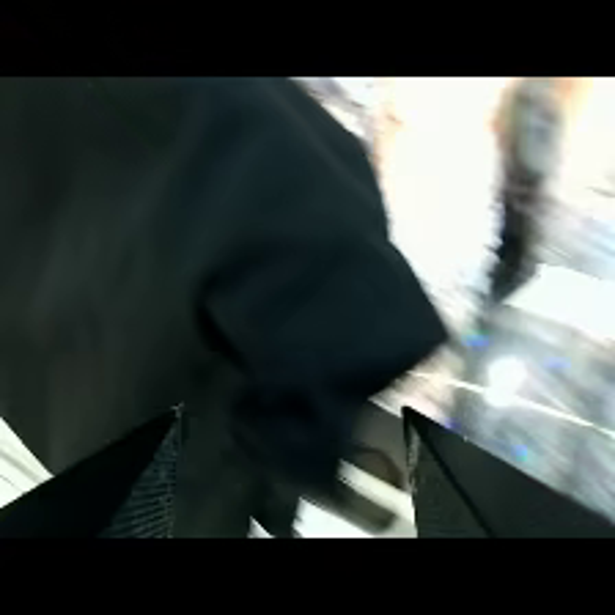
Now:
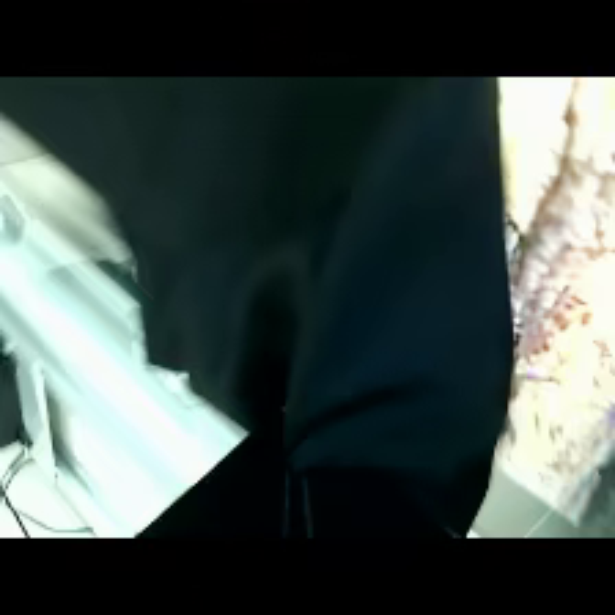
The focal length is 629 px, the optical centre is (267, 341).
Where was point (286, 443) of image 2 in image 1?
on the gripper
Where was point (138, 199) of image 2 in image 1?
out of view
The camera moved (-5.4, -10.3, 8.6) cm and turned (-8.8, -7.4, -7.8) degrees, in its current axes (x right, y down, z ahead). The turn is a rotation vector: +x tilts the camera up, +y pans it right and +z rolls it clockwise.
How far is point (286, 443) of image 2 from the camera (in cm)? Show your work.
Match in image 1: it moves with the camera, so can't triangulate
Estimated depth ≈ 14.2 cm
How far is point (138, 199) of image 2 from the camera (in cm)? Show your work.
Match in image 1: out of view, so can't triangulate
Estimated depth ≈ 30.3 cm
